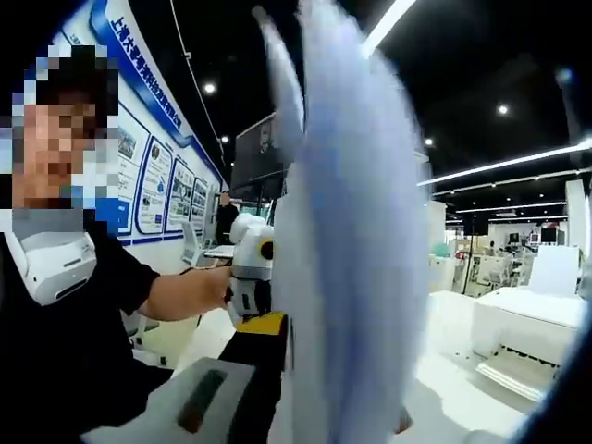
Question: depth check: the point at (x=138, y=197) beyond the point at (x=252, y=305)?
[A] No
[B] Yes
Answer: B

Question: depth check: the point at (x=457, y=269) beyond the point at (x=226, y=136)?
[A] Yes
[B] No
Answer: B

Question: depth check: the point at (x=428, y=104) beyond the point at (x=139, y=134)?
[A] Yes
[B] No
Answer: A

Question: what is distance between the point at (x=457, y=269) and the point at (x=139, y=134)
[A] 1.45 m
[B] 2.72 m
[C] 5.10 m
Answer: C

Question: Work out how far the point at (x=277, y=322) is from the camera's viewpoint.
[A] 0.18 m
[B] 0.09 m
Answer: B

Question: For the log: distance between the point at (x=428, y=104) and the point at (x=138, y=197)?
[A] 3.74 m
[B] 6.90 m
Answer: A

